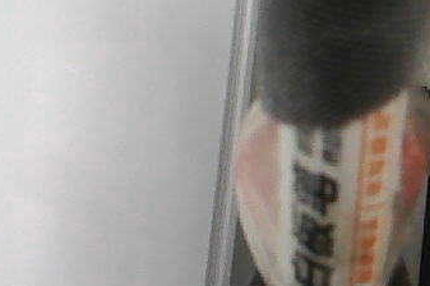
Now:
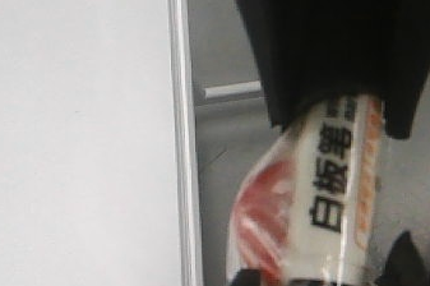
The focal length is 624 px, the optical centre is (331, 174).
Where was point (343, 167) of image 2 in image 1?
moved
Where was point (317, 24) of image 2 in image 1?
moved
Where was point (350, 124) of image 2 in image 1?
moved
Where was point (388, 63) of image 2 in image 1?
moved
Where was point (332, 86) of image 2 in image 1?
moved
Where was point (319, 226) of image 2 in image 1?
moved
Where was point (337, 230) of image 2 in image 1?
moved
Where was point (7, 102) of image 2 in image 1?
out of view
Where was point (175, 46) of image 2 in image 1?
out of view
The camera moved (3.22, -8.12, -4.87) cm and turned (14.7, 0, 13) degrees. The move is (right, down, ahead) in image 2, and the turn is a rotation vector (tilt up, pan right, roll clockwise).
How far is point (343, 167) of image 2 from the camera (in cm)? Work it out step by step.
Match in image 1: it moved, so can't triangulate
Depth by eye ≈ 12.0 cm
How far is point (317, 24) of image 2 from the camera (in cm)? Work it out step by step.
Match in image 1: it moved, so can't triangulate
Depth by eye ≈ 12.2 cm
